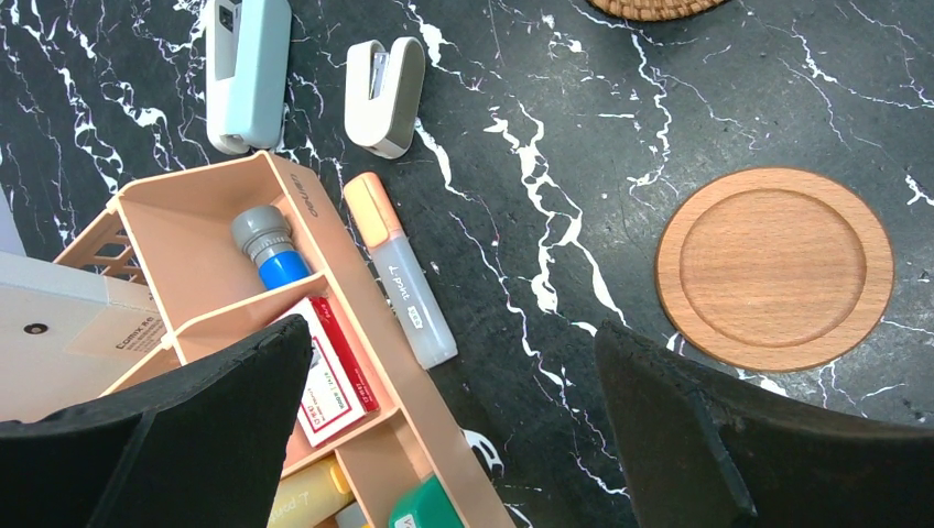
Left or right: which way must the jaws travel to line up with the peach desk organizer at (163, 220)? left
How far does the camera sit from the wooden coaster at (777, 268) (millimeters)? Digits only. 205
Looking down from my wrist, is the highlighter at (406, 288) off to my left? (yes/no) Yes
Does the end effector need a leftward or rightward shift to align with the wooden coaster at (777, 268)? right
